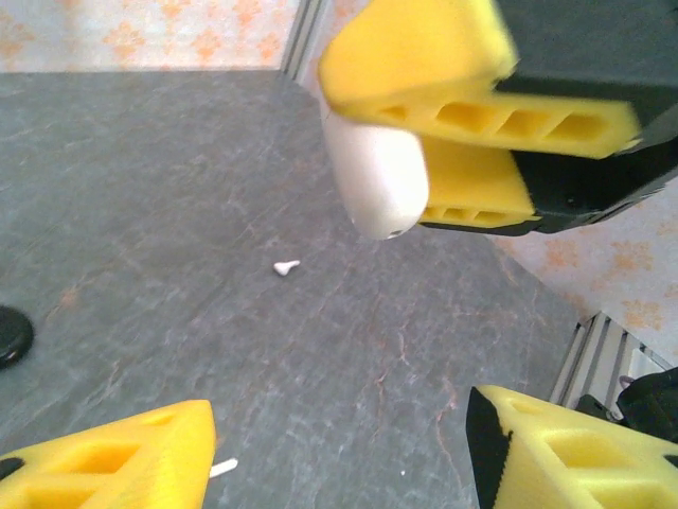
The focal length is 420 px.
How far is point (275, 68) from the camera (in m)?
0.841
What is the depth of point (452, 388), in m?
0.427
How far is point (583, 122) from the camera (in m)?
0.088
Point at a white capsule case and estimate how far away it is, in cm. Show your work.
Location: (377, 161)
Endpoints: (333, 174), (422, 152)
Span in the image = √((422 - 333)² + (174 - 152)²) = 92 px
Actual span ≈ 2.1 cm
Depth = focal length × actual span / span in the image = 420 × 2.1 / 92 = 9.6 cm
